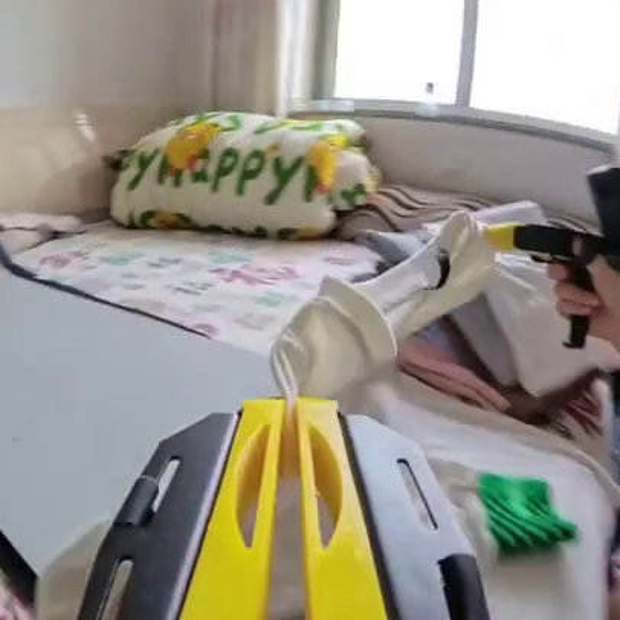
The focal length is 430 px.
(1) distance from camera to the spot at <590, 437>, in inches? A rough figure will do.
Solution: Around 23 inches.
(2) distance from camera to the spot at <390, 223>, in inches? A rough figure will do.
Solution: Around 67 inches.
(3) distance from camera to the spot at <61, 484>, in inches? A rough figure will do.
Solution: Around 15 inches.
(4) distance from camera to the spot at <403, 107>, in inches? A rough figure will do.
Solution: Around 79 inches.
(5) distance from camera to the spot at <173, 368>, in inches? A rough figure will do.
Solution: Around 26 inches.
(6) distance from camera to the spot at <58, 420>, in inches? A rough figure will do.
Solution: Around 20 inches.
